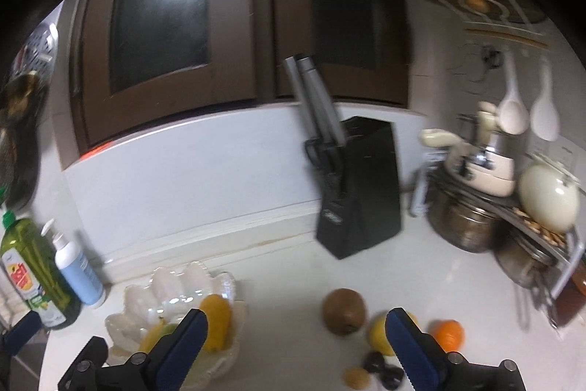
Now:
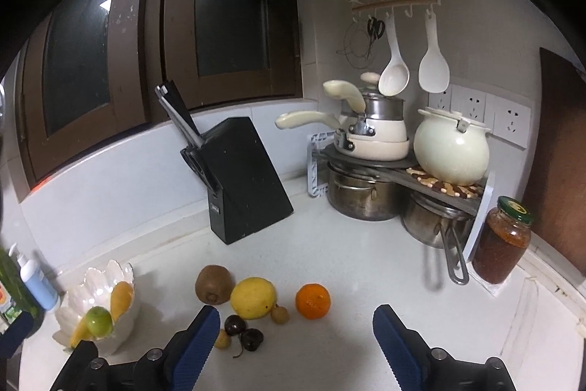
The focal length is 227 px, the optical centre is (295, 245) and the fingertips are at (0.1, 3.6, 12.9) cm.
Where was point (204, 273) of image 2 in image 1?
[338, 298]
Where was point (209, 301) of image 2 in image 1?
[343, 333]
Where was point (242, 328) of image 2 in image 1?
[382, 366]
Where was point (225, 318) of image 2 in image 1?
[362, 354]
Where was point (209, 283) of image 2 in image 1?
[347, 312]
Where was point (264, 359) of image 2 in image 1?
out of view
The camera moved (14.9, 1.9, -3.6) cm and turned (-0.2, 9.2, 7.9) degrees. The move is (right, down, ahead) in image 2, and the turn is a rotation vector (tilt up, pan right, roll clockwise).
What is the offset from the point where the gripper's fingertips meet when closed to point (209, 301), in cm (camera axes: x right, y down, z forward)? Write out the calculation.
Same point in image 1: (343, 333)
Lens distortion: too large to triangulate
Depth: about 29.7 cm
Right of the camera: about -12.1 cm
Down from the camera: about 8.0 cm
Offset = (right, down, depth) - fingertips = (-12.1, 8.0, 29.7) - (0.1, 3.6, 12.9) = (-12.2, 4.4, 16.8) cm
If I closed now, would that point be between the fingertips? no
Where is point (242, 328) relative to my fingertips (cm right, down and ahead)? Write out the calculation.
Same point in image 1: (382, 366)
Lens distortion: too large to triangulate
Depth: about 26.7 cm
Right of the camera: about -6.8 cm
Down from the camera: about 10.5 cm
Offset = (right, down, depth) - fingertips = (-6.8, 10.5, 26.7) - (0.1, 3.6, 12.9) = (-6.9, 6.9, 13.8) cm
If I closed now, would that point be between the fingertips? no
